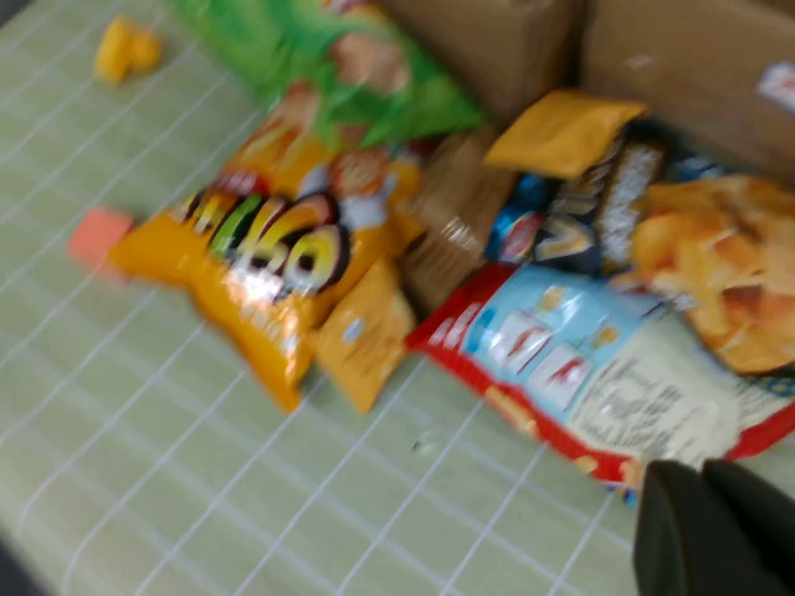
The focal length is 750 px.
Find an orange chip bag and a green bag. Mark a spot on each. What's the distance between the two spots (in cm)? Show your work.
Orange chip bag: at (266, 247), depth ≈ 47.5 cm
Green bag: at (332, 58), depth ≈ 44.0 cm
Gap in the image plane ≈ 11.6 cm
Depth gap = 47.5 − 44.0 = 3.5 cm
Distance = √(gap in the image plane² + depth gap²) = √(11.6² + 3.5²) = 12.1 cm
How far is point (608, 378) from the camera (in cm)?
43.0
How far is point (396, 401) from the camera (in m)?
0.499
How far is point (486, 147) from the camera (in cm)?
51.0
